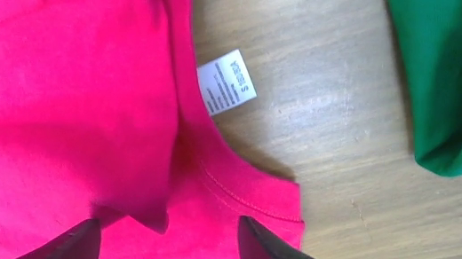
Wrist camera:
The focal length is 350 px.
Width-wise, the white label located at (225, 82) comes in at 0.9 inches.
